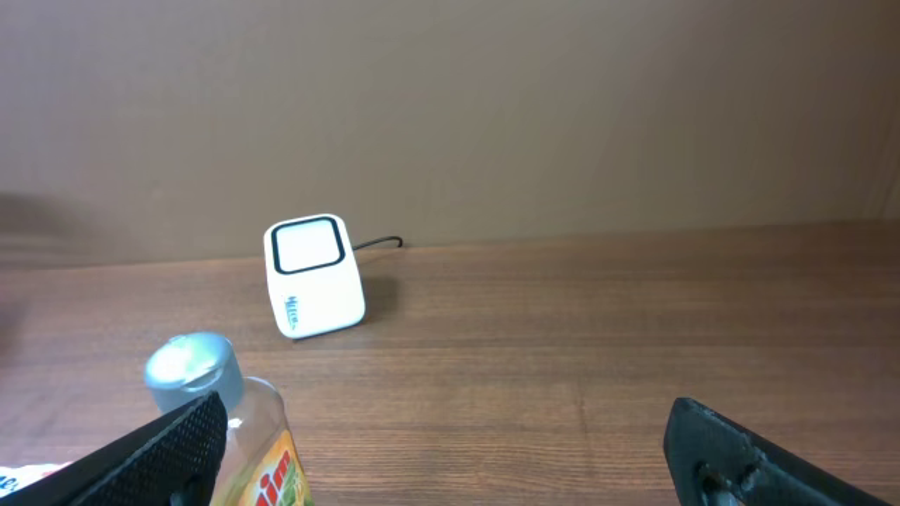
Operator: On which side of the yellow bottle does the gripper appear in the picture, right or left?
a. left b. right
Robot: b.
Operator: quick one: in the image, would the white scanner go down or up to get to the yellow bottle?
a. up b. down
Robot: b.
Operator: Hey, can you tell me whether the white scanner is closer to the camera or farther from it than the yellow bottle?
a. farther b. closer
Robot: a.
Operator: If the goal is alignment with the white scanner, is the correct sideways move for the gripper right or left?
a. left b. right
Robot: a.
